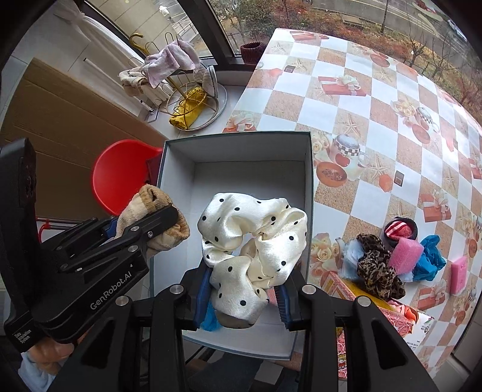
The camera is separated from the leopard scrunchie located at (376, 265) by 17.0 cm.
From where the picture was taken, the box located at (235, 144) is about 25.2 cm away.
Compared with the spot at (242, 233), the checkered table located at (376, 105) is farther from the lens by 16.6 cm.
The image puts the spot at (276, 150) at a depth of 26.0 cm.
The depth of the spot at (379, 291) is 16.1 cm.
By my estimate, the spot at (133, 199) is 13.6 cm from the camera.
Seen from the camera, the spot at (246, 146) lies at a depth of 25.5 cm.
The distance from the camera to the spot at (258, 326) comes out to 26.5 cm.
